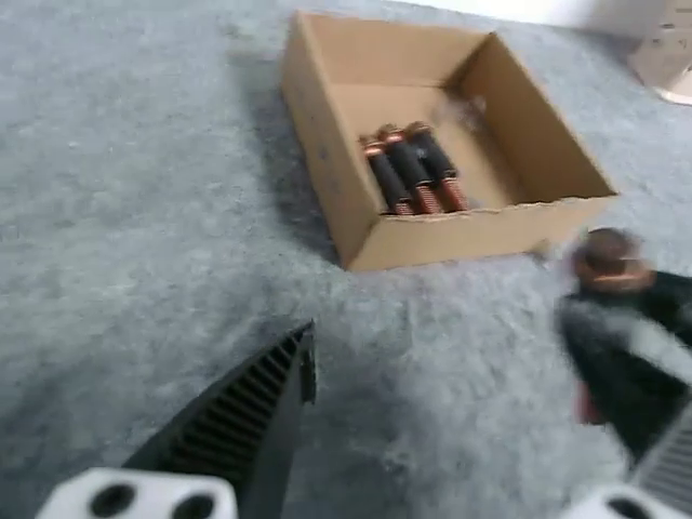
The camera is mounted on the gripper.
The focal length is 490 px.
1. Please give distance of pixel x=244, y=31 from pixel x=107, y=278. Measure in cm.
approximately 22.2cm
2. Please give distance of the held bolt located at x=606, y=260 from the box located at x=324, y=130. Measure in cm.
approximately 16.8cm
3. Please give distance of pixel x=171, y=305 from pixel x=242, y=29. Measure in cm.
approximately 23.0cm
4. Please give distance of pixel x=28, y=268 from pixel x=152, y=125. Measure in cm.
approximately 10.7cm
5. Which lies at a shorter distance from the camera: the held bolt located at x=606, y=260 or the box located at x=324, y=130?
the held bolt
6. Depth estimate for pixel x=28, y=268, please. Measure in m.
approximately 0.209m
